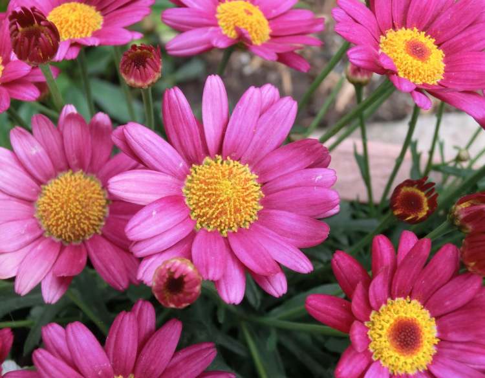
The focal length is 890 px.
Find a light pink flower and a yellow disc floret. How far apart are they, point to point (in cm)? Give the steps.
Light pink flower: at (227, 190), depth ≈ 22.1 cm
Yellow disc floret: at (222, 195), depth ≈ 22.0 cm
Offset in the image plane ≈ 0.2 cm
Depth offset = 22.1 - 22.0 = 0.1 cm
Total distance = √(offset in the image plane² + depth offset²) = √(0.2² + 0.1²) = 0.2 cm
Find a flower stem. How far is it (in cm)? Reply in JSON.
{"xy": [401, 155], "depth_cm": 26.6}
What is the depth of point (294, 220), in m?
0.215
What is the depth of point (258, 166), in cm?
22.6
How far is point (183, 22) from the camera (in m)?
0.251
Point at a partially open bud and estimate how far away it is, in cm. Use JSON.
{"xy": [33, 36], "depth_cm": 20.8}
